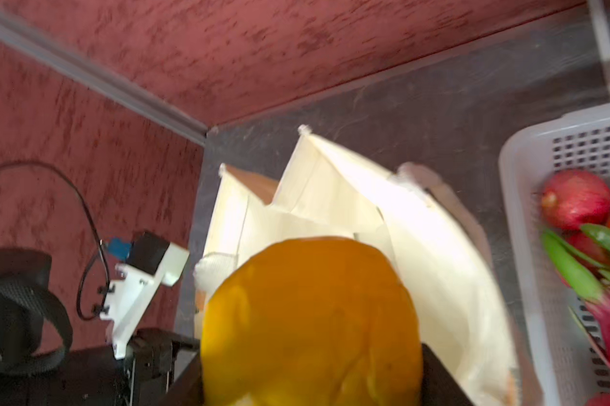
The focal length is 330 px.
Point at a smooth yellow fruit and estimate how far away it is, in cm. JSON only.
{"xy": [312, 359], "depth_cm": 7.7}
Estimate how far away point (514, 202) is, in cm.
32.9
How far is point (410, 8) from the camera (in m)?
0.483
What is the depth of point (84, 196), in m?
0.633
